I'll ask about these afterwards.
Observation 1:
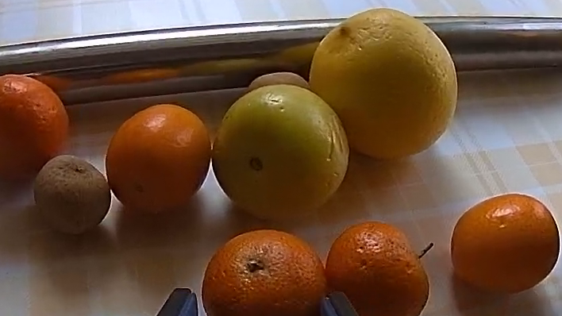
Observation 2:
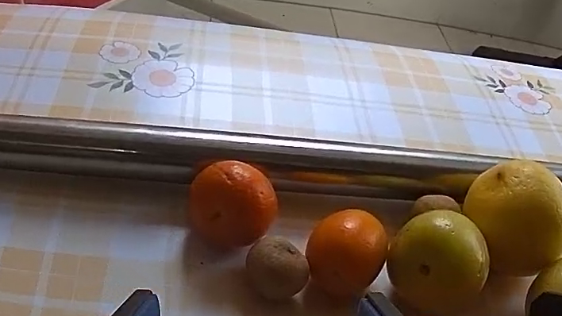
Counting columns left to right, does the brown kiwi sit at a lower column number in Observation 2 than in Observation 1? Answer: no
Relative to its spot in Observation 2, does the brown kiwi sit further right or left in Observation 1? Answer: left
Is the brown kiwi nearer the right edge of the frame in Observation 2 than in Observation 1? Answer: yes
